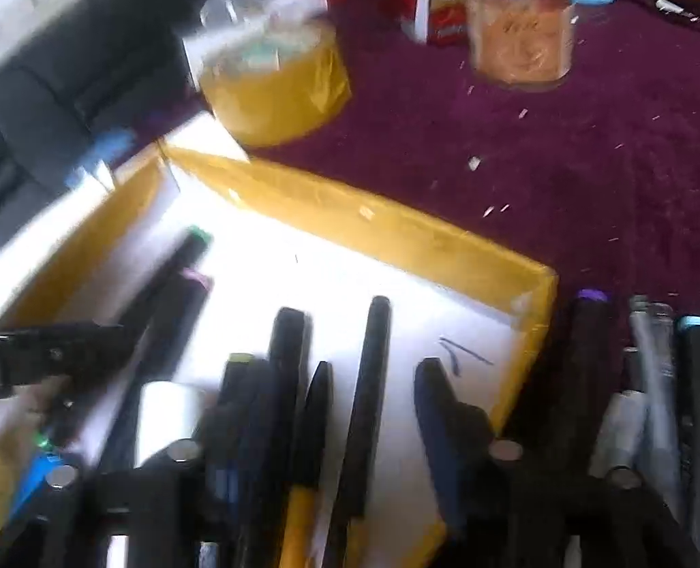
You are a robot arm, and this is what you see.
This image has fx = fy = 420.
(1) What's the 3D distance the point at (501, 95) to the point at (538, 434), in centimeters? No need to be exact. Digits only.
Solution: 22
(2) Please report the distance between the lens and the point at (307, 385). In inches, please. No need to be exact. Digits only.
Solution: 7
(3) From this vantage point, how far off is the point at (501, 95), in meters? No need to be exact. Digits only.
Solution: 0.26
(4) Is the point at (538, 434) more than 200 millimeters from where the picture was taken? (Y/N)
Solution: N
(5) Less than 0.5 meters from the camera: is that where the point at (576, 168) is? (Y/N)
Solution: Y
